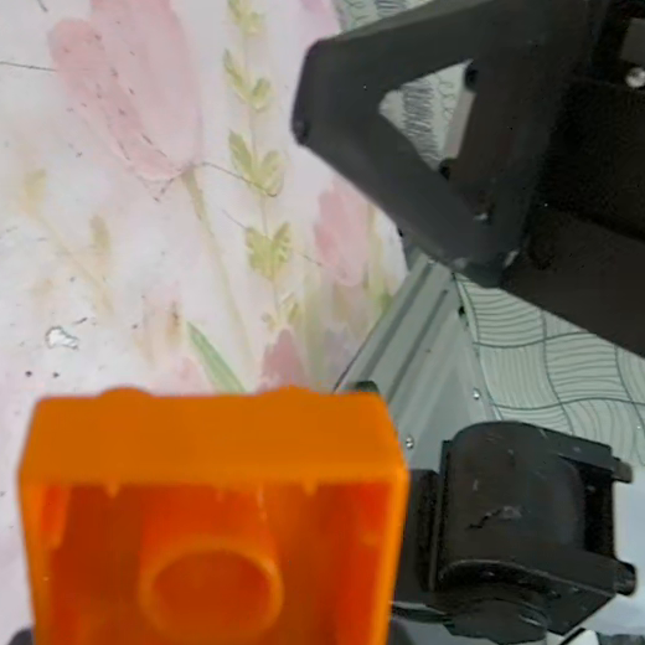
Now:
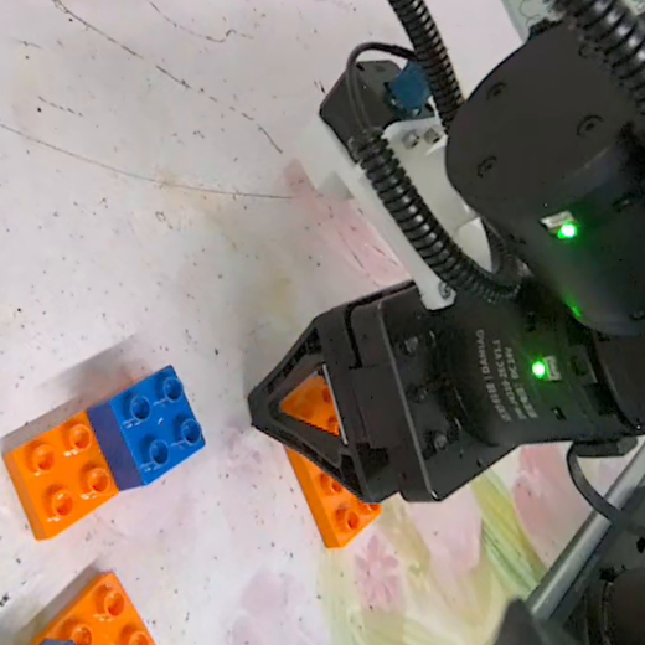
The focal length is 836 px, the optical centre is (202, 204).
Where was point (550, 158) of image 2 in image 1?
moved
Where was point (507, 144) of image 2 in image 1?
moved
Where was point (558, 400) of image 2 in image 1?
moved
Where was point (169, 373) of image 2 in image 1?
out of view
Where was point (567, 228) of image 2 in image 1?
moved
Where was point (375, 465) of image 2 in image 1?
moved
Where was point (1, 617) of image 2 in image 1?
out of view
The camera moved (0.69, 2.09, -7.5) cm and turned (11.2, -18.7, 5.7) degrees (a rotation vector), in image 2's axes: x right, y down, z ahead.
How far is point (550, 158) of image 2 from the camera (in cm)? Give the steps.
Same point in image 1: it moved, so can't triangulate
Depth ≈ 19.6 cm
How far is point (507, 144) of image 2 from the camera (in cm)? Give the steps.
Same point in image 1: it moved, so can't triangulate
Depth ≈ 20.8 cm
